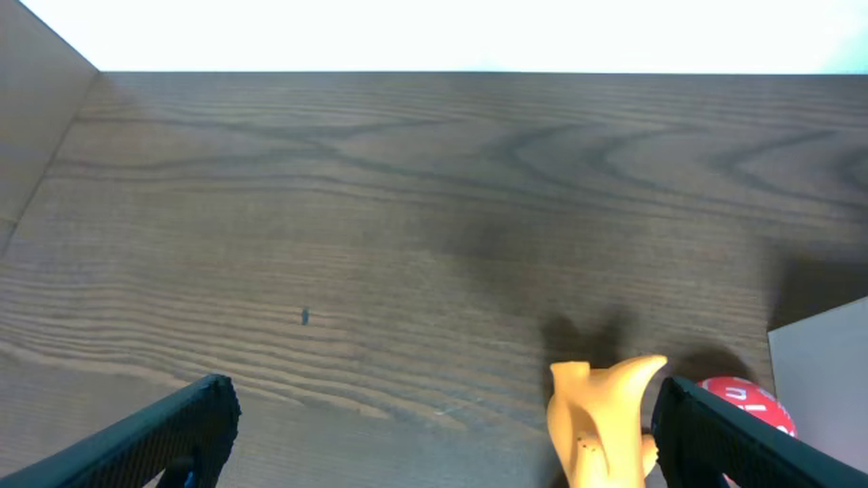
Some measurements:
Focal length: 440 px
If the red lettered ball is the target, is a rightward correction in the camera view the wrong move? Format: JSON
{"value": "no"}
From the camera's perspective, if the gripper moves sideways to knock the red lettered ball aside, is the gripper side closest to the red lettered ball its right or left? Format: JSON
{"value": "right"}
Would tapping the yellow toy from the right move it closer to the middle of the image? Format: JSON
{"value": "yes"}
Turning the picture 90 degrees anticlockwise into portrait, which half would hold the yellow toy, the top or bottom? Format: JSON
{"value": "top"}
